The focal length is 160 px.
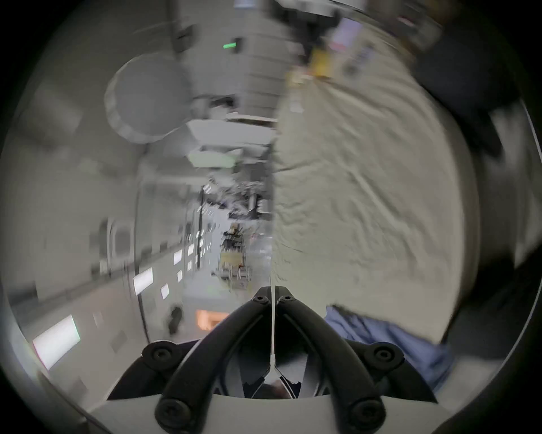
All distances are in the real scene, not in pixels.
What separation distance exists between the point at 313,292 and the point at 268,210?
10.312ft

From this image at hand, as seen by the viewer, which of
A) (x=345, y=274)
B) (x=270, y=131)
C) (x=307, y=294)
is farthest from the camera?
(x=270, y=131)

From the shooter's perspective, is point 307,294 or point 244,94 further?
point 244,94

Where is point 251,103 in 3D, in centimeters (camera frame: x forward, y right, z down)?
(108.5, -15.6, -92.4)

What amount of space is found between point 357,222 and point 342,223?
6.7cm

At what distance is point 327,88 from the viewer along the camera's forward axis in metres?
0.464

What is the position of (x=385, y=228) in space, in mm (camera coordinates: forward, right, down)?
(292, 247, 23)

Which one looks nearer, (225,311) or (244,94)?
(244,94)

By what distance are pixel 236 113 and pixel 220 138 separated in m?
2.458

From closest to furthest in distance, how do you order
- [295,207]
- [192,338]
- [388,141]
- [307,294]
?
[388,141], [307,294], [295,207], [192,338]

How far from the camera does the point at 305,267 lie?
25.83 inches

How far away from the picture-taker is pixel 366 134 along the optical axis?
333 millimetres

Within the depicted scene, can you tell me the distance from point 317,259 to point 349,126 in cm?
46.6

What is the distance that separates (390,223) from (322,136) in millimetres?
424

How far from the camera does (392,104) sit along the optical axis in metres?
0.232

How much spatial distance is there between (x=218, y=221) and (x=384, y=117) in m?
7.612

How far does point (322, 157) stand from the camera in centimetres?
55.2

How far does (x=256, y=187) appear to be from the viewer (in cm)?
482.4

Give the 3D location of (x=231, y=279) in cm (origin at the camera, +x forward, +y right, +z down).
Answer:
(611.0, -162.4, 251.5)

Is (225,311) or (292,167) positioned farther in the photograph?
(225,311)

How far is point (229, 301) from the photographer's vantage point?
6.493 meters

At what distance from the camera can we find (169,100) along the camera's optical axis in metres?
0.953

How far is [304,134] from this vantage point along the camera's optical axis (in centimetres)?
69.5
